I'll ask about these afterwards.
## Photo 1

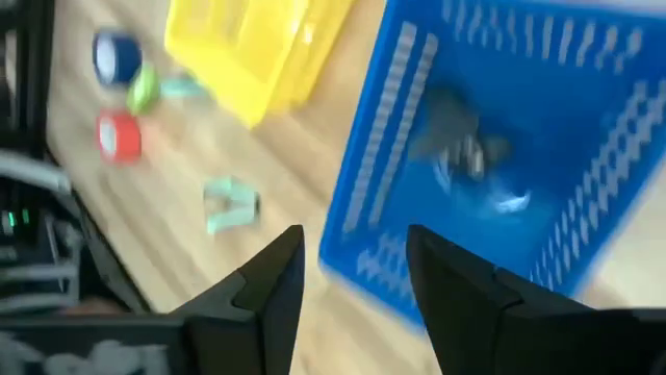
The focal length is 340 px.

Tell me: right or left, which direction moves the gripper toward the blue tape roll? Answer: Left.
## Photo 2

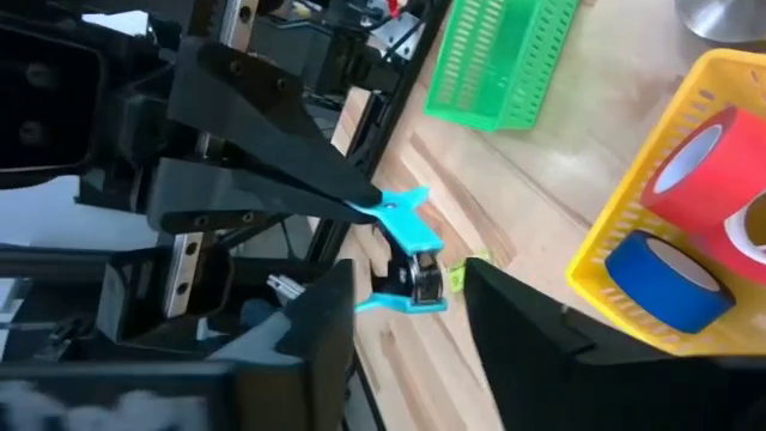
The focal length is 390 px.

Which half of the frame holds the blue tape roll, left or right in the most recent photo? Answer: Right.
